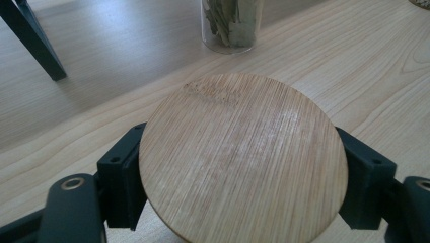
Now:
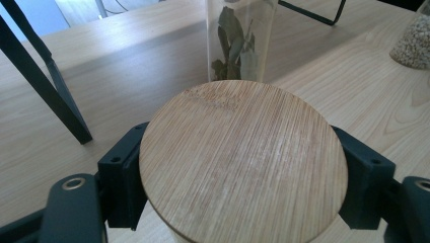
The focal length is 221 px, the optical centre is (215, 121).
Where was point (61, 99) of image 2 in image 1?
[17, 11]
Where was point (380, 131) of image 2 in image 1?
[396, 70]
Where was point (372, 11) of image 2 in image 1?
out of view
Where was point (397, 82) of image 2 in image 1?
[415, 24]
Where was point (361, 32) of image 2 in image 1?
out of view
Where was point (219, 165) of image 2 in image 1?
moved
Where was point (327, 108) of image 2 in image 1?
[335, 48]
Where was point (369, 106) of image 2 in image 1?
[383, 47]
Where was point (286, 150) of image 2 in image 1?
moved
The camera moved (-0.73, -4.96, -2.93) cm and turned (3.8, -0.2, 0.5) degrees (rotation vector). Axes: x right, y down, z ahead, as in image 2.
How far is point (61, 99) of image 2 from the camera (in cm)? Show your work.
Match in image 1: (17, 11)
Lens distortion: small
With the camera's turn undone = (17, 11) rotated by (-3.8, 0.2, -0.5) degrees = (23, 31)
Disparity in y = 31 - 99 = -68 px
Pixels from centre = 31 - 121 = -90 px
Depth = (focal length * move down - pixels from centre * move ahead) / disparity = (221 * (-4.96) - (-90) * (-2.93)) / (-68) = (-1096.16 - 263.7) / (-68) = -1359.86 / (-68) = 20.0 cm
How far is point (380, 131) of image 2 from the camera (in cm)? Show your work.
Match in image 1: (396, 70)
Lens distortion: small
With the camera's turn undone = (396, 70) rotated by (-3.8, 0.2, -0.5) degrees = (395, 84)
Disparity in y = 84 - 131 = -47 px
Pixels from centre = 84 - 121 = -37 px
Depth = (focal length * move down - pixels from centre * move ahead) / disparity = (221 * (-4.96) - (-37) * (-2.93)) / (-47) = (-1096.16 - 108.41) / (-47) = -1204.57 / (-47) = 25.6 cm
